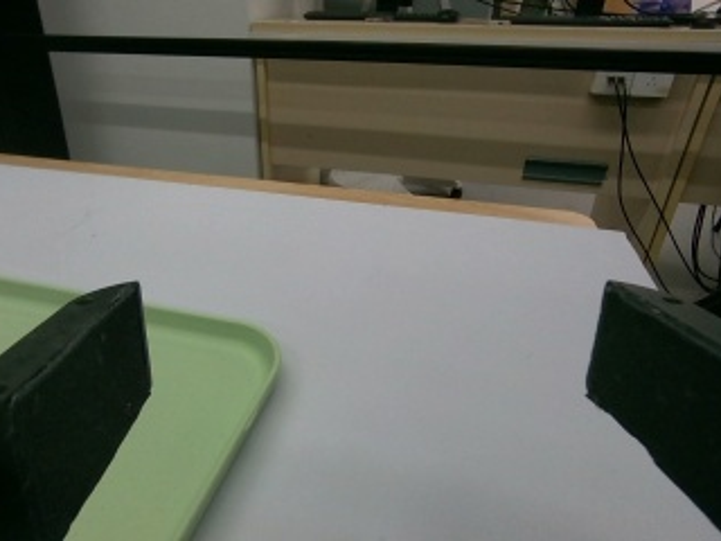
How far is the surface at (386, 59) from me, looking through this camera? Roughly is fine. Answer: I'd say 1050 mm.
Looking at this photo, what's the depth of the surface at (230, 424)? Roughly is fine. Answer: Depth: 206 mm.
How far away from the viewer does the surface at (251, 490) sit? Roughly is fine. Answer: Estimated at 180 mm.
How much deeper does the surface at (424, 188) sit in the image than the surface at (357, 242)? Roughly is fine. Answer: 1635 mm behind.
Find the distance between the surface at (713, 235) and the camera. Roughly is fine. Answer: Roughly 1450 mm.
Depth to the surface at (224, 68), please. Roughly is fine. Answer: It's roughly 1400 mm from the lens.
